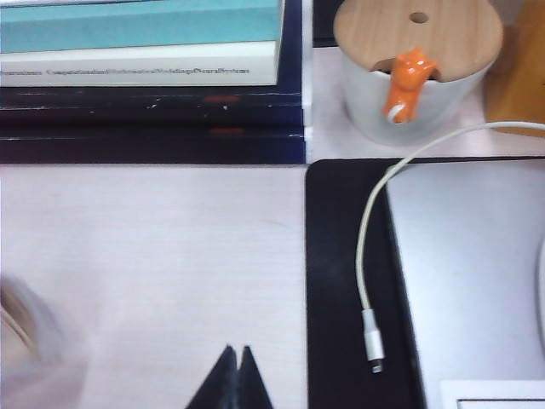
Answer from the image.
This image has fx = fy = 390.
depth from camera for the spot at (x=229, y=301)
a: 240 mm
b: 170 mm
a
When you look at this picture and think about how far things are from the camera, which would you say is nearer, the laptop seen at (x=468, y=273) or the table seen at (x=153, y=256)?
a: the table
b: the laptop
b
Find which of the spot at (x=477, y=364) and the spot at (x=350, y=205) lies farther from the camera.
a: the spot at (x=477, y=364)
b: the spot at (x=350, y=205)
b
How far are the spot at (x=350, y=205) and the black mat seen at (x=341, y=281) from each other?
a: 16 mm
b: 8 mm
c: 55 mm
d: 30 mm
c
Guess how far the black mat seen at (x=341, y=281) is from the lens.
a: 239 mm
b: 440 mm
a
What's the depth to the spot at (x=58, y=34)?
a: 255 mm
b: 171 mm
a
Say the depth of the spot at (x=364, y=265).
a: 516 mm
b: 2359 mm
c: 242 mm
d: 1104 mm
c
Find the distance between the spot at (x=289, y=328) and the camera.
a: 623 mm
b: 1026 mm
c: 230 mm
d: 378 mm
c
